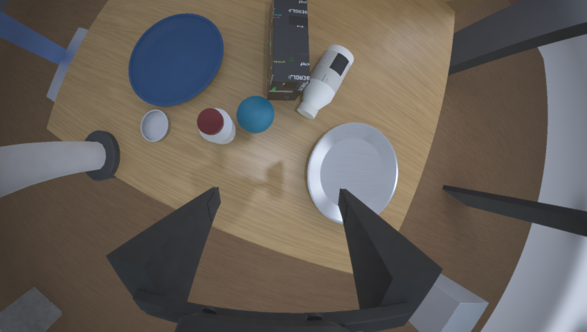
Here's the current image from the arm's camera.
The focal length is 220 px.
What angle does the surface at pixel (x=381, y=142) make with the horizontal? 29 deg.
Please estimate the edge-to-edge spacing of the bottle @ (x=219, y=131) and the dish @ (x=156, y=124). 7cm.
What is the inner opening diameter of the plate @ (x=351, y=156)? 18cm.
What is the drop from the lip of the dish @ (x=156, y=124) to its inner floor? 1cm.
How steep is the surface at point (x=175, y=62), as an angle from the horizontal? 0 deg.
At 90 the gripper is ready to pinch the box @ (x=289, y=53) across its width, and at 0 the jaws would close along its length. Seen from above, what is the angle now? 89 deg.
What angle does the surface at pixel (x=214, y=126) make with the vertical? 89 deg.
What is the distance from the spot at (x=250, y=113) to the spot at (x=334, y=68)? 15cm.
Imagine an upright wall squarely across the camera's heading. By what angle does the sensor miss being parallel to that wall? 79 deg.
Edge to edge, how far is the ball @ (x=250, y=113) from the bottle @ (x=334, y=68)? 4cm.
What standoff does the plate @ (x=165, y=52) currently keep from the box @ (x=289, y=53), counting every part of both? 7cm.
